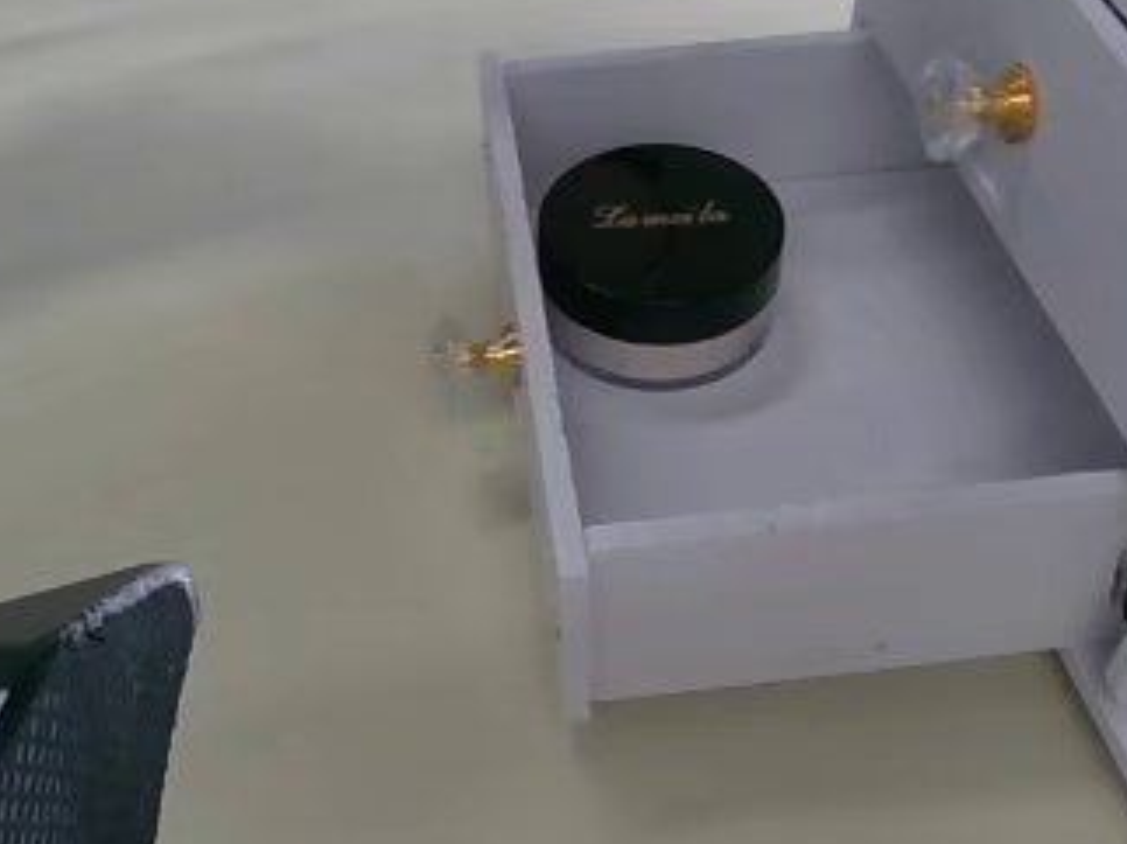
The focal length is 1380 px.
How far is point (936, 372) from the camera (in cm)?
30.1
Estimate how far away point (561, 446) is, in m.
0.234
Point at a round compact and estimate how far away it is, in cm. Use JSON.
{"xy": [656, 236], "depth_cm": 29.3}
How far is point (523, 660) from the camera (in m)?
0.269
